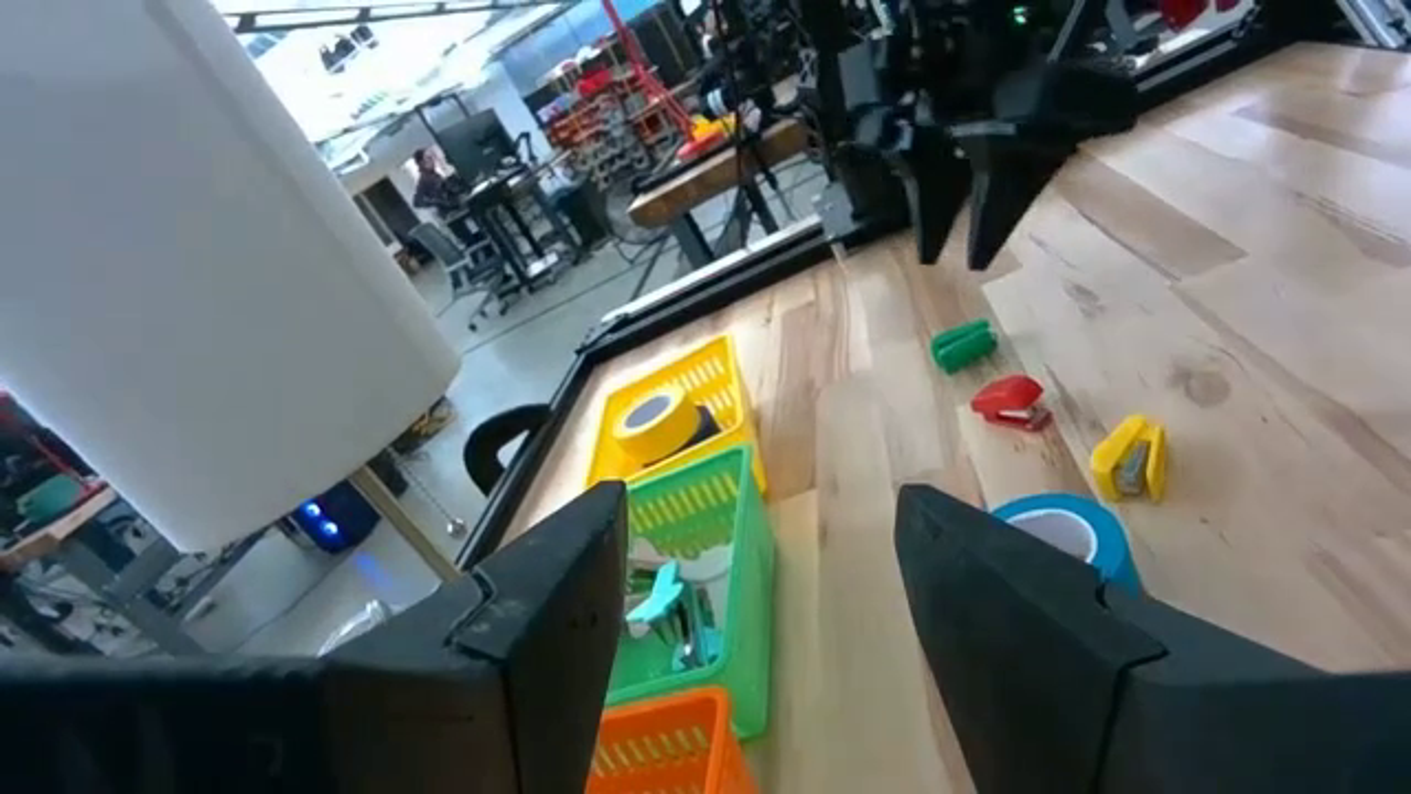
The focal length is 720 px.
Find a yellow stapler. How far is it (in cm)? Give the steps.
Position in the image: (1129, 455)
Edge pixels: (1128, 417), (1128, 495)
Apparent span = 495 - 417 = 78 px
Physical span ~ 3.5 cm
Distance = focal length * physical span / apparent span = 720 * 3.5 / 78 = 32.3 cm
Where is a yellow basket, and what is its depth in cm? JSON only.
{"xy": [702, 371], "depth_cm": 55.2}
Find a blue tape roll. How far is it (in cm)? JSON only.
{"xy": [1065, 519], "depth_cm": 28.1}
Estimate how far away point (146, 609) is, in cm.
275.9
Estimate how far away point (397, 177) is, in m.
4.375
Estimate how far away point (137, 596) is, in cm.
272.0
